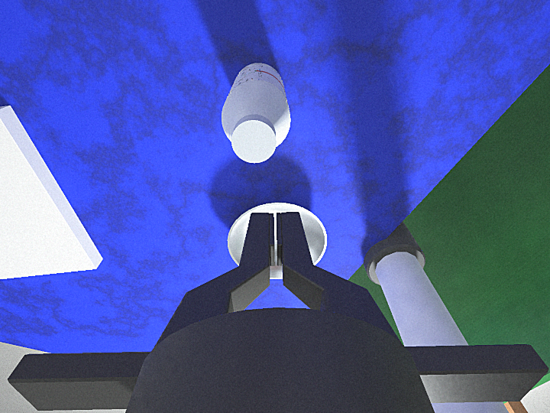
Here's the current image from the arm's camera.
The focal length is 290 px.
Tell me how far it is between the bottle near (257,107) and the spot at (304,43). [m] Leave out the unit.
Answer: 0.142
Please tell me whether the spot at (183,65) or the bottle near (257,107) is farther from the camera.
Answer: spot at (183,65)
What depth does the camera see the spot at (304,43) at? [m] Leave out the unit.
Answer: 0.302
Which of the spot at (494,86) or the spot at (105,327) is the shorter distance from the camera?
Answer: spot at (494,86)
More than 1 meter between the camera and the spot at (5,341)?
Answer: Nope.
Camera-to-spot at (73,42) range? [m] Leave out the unit.
Answer: 0.297
What distance is the spot at (524,333) from the camera at? [m] Leave out the unit.
Answer: 0.452
